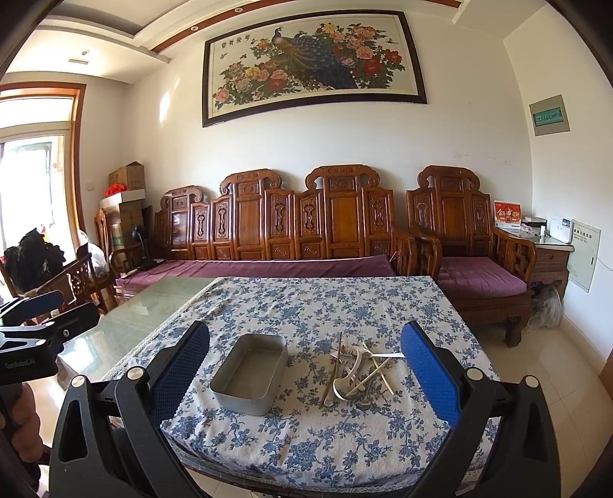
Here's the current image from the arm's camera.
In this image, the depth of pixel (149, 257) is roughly 1.87 m.
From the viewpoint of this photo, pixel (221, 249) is 1.82 m away.
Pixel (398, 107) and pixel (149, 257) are 2.45 m apart.
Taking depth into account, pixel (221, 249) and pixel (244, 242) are 0.22 m apart.
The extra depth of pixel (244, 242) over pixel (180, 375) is 1.70 m.
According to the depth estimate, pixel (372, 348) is 0.56 m from the camera.
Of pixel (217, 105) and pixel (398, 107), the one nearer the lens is pixel (398, 107).
